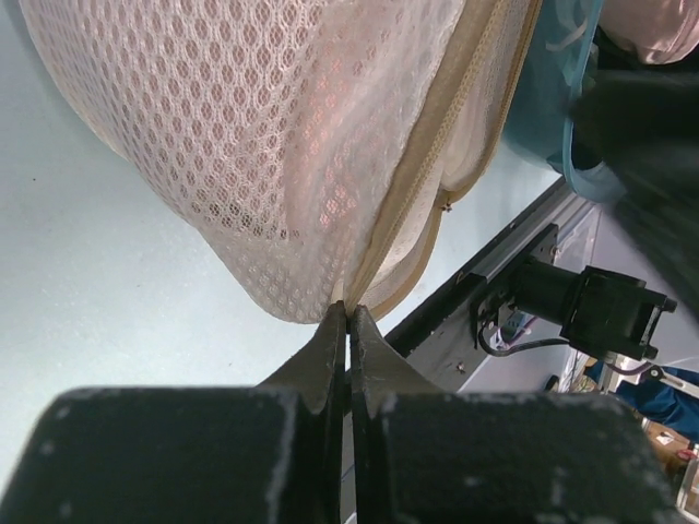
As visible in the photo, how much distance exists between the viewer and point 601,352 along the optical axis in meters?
0.418

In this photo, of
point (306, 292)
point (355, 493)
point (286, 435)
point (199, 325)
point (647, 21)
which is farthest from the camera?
point (647, 21)

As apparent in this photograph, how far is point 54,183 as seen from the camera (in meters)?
0.155

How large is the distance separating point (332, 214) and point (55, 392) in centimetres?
14.9

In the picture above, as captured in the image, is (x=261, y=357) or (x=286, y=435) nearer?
(x=286, y=435)

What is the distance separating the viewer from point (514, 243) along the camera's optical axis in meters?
0.491

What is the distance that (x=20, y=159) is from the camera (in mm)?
146

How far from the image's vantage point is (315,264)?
0.423ft

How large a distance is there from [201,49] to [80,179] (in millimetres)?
92

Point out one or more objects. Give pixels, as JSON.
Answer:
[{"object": "mesh", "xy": [240, 142]}]

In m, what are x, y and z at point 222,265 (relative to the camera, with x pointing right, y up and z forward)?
(-0.067, 0.000, 0.218)

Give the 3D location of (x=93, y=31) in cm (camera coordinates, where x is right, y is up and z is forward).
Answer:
(-6.4, 5.7, 10.4)

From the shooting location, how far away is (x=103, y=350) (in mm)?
187

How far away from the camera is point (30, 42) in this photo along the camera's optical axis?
13.8 cm

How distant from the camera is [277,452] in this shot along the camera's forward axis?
33 mm

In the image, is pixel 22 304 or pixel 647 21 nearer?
pixel 22 304

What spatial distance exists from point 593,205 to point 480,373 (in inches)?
13.85

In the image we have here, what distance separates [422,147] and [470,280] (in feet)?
1.125
